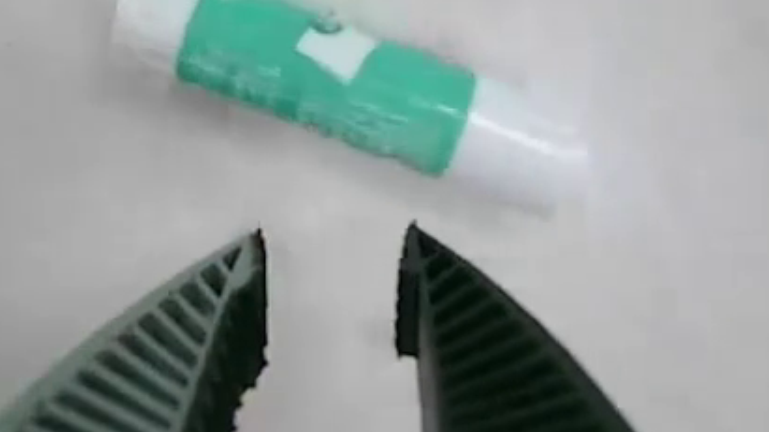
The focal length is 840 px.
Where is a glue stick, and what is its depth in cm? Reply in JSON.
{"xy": [395, 100], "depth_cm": 14.1}
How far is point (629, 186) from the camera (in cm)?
15.6
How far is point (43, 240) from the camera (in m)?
0.176
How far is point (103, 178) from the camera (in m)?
0.171
